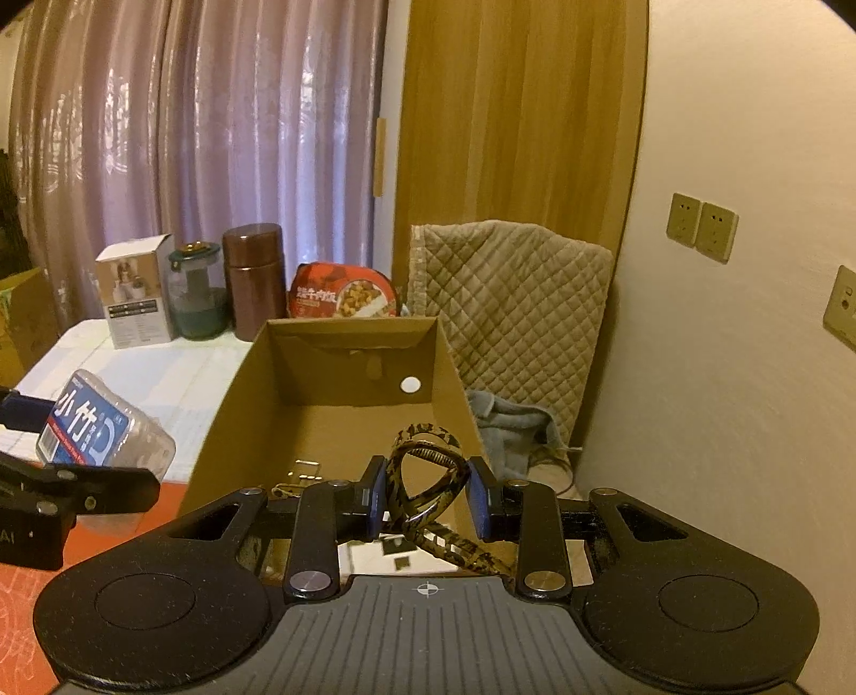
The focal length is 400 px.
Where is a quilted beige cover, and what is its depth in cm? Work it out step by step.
Position in the image: (518, 295)
Edge pixels: (479, 389), (519, 223)
Span in pixels = sqrt((519 - 479)^2 + (389 - 223)^2) = 171 px
Actual span ≈ 33.9 cm
Depth = focal length * actual span / span in pixels = 400 * 33.9 / 171 = 79.3 cm
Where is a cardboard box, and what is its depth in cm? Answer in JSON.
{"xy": [132, 271], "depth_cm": 55.0}
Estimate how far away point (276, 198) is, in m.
1.356
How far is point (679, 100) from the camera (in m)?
0.521
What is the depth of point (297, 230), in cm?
141.9
